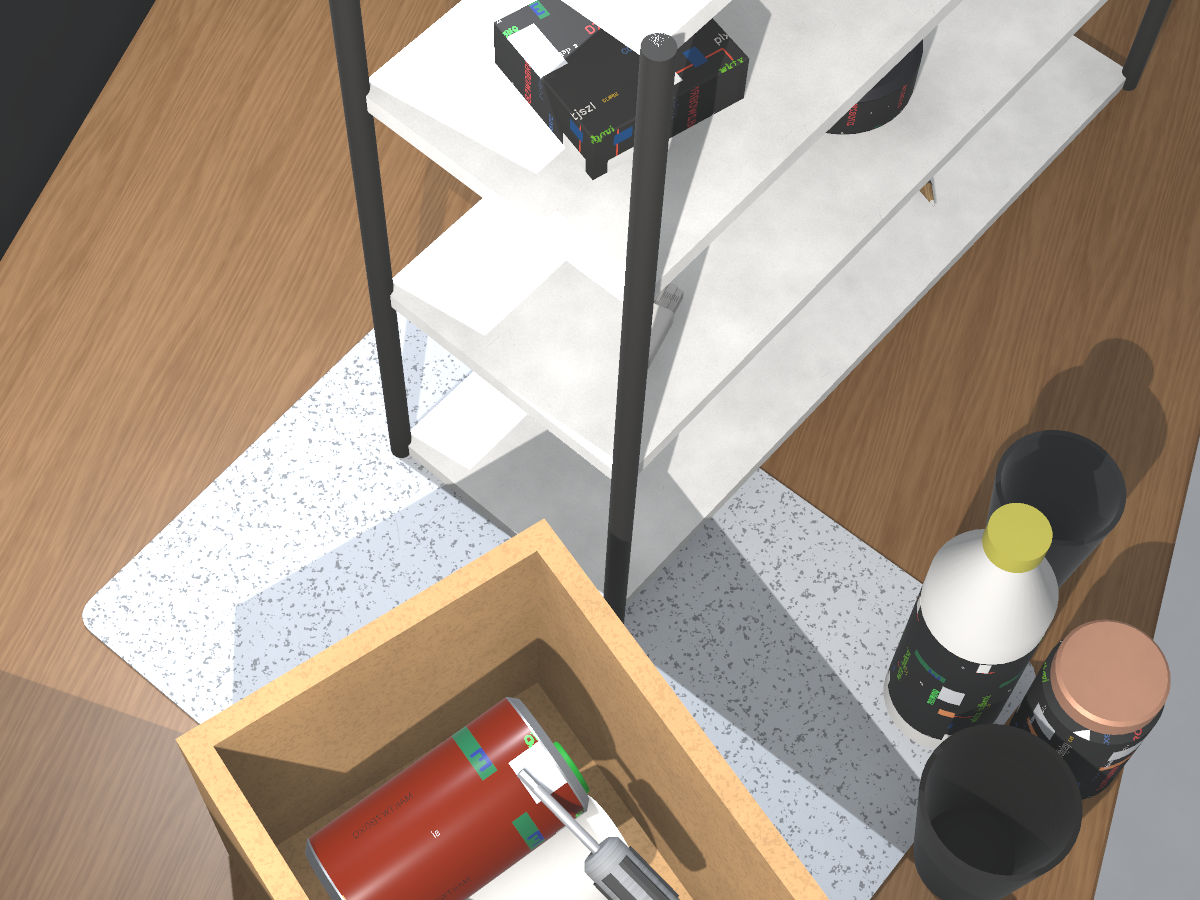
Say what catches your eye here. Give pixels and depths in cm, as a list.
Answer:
- can (450, 815): 90.3 cm
- jar (1097, 699): 98.0 cm

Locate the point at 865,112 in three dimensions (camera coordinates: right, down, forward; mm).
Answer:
(140, -178, 1047)

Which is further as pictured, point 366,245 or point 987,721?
point 987,721

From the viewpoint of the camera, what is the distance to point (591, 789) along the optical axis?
106.3 cm

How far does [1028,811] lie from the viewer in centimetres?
102.9

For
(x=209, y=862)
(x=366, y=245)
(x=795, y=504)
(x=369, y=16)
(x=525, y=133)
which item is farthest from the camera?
(x=369, y=16)

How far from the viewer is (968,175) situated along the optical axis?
125.4 cm

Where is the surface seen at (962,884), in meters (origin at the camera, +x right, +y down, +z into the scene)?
(0.180, 0.216, 0.988)

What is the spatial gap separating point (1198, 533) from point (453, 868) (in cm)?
138.0

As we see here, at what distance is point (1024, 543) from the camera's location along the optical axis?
915 mm

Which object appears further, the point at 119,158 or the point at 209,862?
the point at 119,158

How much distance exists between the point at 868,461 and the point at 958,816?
0.221 meters

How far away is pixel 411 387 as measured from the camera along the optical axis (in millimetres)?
1182

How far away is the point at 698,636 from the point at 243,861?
298mm

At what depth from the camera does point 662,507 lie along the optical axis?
1.136 meters

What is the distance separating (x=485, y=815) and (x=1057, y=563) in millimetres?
354

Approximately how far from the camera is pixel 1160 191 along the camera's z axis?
1.269 m

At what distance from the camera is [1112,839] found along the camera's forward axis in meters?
1.929
